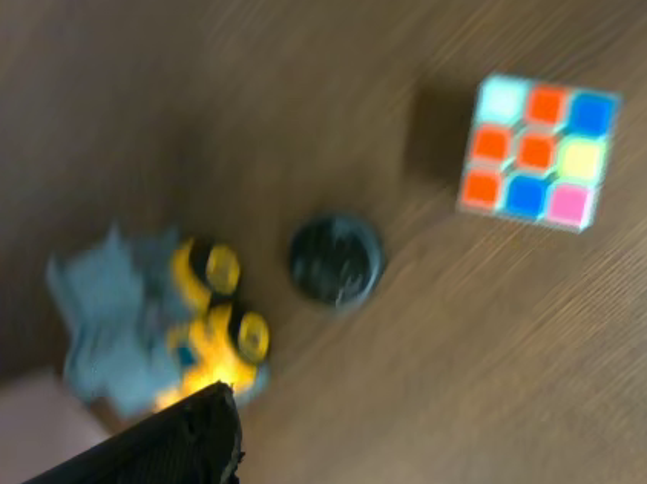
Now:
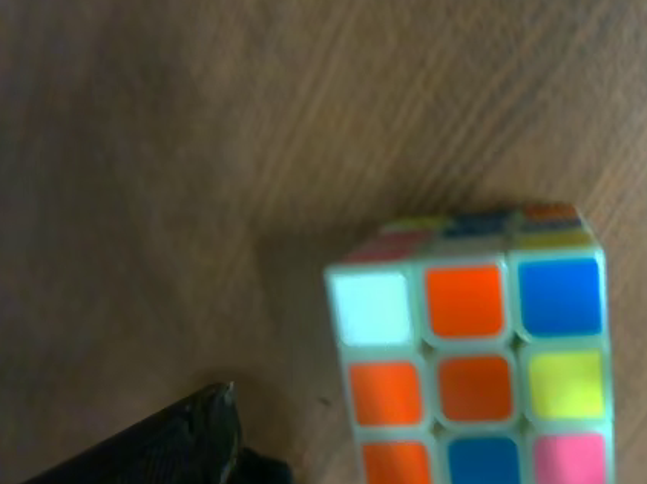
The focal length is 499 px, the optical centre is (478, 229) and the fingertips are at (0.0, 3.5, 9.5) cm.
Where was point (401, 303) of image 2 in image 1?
[516, 101]
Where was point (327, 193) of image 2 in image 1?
[470, 73]
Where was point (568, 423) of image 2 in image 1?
[574, 179]
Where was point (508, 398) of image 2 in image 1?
[549, 158]
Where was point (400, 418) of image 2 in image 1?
[496, 157]
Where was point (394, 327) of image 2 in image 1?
[508, 113]
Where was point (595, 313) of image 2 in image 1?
[602, 127]
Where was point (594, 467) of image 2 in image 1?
[579, 206]
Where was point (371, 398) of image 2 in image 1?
[484, 144]
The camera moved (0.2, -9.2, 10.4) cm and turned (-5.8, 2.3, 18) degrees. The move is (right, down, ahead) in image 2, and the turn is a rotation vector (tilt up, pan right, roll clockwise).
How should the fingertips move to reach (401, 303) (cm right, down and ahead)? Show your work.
In image 1: (516, 101)
Lens distortion: small
With the camera's turn undone = (516, 101) rotated by (5.8, -2.3, -18) degrees = (446, 44)
Disparity in y = 44 - 303 = -259 px
Pixels from centre = 44 - 229 = -185 px
Depth = (focal length * move down - pixels from centre * move ahead) / disparity = (499 * (-9.2) - (-185) * 10.4) / (-259) = (-4590.8 - (-1924)) / (-259) = -2666.8 / (-259) = 10.3 cm
Right of the camera = (x - centre x) * depth / focal length = (401 - 478) * 10.3 / 499 = -1.6 cm
Down from the camera = (y - centre y) * depth / focal length = (303 - 229) * 10.3 / 499 = 1.5 cm
Offset = (right, down, depth) - fingertips = (-1.6, 1.5, 10.3) - (0.0, 3.5, 9.5) = (-1.6, -2.0, 0.8) cm
Is that point where the fingertips would close? no
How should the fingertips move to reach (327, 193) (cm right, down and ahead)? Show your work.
In image 1: (470, 73)
Lens distortion: small
With the camera's turn undone = (470, 73) rotated by (5.8, -2.3, -18) degrees = (392, 30)
Disparity in y = 30 - 193 = -163 px
Pixels from centre = 30 - 229 = -199 px
Depth = (focal length * move down - pixels from centre * move ahead) / disparity = (499 * (-9.2) - (-199) * 10.4) / (-163) = (-4590.8 - (-2069.6)) / (-163) = -2521.2 / (-163) = 15.5 cm
Right of the camera = (x - centre x) * depth / focal length = (327 - 478) * 15.5 / 499 = -4.7 cm
Down from the camera = (y - centre y) * depth / focal length = (193 - 229) * 15.5 / 499 = -1.1 cm
Offset = (right, down, depth) - fingertips = (-4.7, -1.1, 15.5) - (0.0, 3.5, 9.5) = (-4.7, -4.6, 6.0) cm
Is that point where the fingertips would close? no
